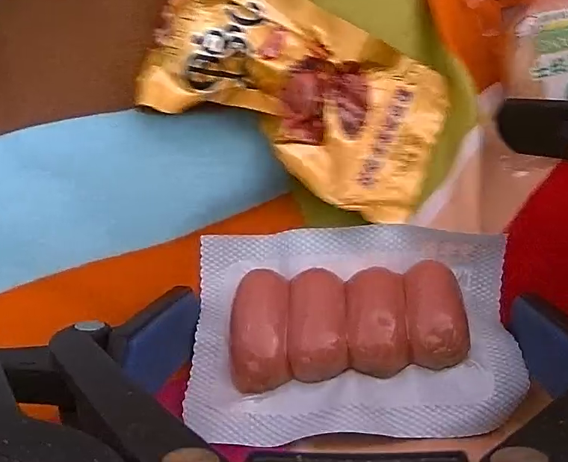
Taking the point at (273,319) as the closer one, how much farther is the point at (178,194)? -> Around 2.7 centimeters.
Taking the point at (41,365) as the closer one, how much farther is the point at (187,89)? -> Around 7.0 centimeters.
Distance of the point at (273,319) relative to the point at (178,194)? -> Around 5.1 centimeters.
